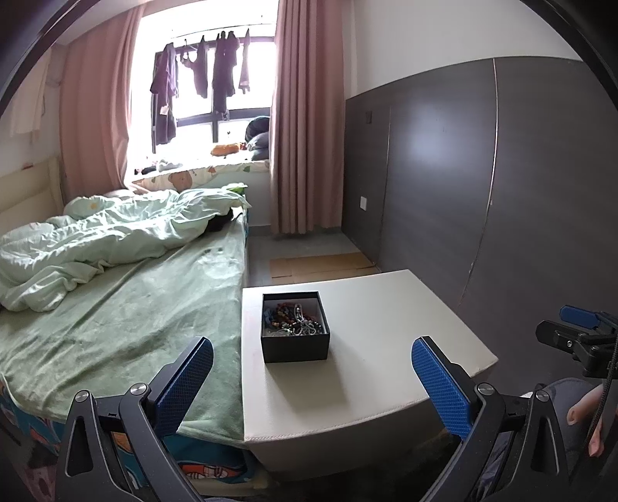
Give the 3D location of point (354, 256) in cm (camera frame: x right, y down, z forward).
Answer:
(31.7, -8.5, 169.1)

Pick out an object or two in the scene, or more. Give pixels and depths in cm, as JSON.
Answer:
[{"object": "green sheet", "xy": [127, 301], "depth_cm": 46.6}, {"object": "low cream-white padded counter", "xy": [386, 328], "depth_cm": 42.8}]

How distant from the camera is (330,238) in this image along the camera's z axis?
6.514ft

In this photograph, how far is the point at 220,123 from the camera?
7.306ft

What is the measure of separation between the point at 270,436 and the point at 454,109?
1.118 metres

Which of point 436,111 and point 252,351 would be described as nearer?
point 252,351

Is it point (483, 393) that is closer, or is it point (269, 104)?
point (483, 393)

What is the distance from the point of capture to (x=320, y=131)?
1.609 m

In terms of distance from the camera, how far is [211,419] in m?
0.257

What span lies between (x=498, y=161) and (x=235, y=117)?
259.9 centimetres

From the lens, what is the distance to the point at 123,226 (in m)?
0.680

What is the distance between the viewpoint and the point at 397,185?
1.183 meters

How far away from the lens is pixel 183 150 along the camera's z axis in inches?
87.14

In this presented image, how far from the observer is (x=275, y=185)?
5.682 feet

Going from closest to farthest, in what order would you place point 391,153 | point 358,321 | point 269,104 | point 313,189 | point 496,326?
point 358,321, point 496,326, point 391,153, point 313,189, point 269,104

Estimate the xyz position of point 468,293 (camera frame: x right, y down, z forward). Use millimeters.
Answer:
(609, 96, 771)

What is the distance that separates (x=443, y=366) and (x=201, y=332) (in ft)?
1.407

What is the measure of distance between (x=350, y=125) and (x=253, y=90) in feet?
4.225
